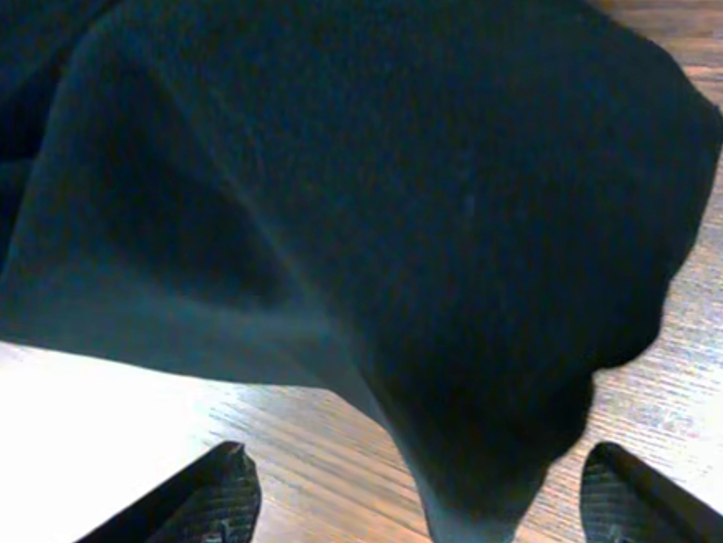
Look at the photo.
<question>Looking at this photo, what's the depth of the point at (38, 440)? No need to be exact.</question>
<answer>Looks like 15 in.</answer>
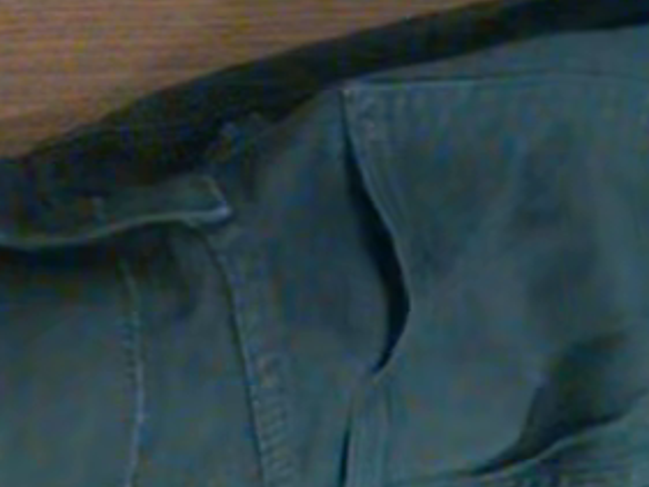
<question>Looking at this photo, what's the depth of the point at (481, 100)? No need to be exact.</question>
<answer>Looks like 9 in.</answer>
